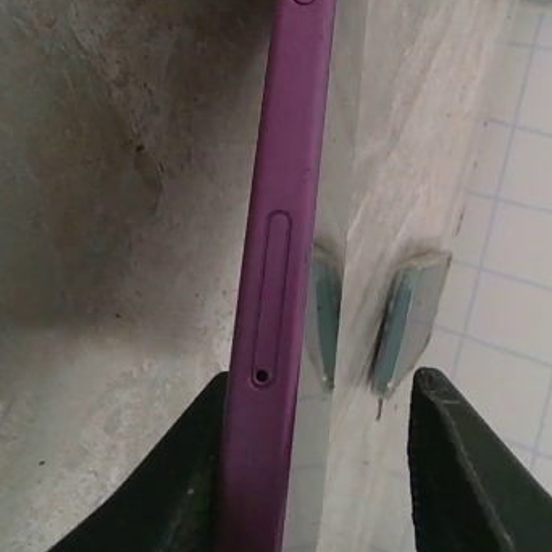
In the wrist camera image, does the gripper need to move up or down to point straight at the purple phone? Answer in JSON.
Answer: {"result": "up"}
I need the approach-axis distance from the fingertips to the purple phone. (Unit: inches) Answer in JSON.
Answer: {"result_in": 0.3}
